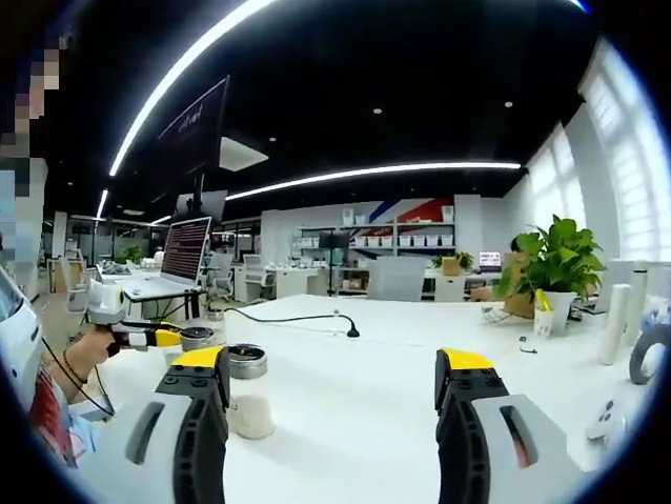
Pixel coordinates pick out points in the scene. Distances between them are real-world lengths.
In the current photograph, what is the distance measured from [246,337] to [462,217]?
5244mm

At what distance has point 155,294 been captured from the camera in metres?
0.477

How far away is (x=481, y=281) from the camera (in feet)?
8.163

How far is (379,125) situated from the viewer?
2599mm

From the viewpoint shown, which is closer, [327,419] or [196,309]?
[327,419]

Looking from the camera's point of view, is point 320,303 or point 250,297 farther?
point 250,297

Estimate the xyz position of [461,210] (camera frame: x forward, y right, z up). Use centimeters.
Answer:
(457.6, 298.0, 96.7)

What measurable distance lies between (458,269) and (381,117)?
7.425ft

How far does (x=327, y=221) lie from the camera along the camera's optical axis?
575.4 cm

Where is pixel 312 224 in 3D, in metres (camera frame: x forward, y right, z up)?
(5.723, -0.590, 0.714)

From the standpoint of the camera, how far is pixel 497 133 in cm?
227.5

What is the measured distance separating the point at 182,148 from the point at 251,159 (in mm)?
2818

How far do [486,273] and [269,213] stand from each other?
506.4 cm

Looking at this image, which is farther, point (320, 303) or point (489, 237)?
point (489, 237)

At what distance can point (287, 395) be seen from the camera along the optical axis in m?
0.300

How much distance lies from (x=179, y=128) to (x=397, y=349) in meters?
1.096

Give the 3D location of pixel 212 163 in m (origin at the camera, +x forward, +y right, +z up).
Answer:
(0.553, -0.368, 0.265)

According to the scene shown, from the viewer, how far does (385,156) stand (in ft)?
11.490

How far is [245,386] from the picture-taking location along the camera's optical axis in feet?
0.618

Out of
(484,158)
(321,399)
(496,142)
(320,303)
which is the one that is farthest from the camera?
(484,158)

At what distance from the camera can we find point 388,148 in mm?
3248

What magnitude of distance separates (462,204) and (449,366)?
18.115 ft

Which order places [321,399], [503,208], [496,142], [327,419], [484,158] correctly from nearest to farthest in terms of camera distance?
[327,419] → [321,399] → [496,142] → [484,158] → [503,208]
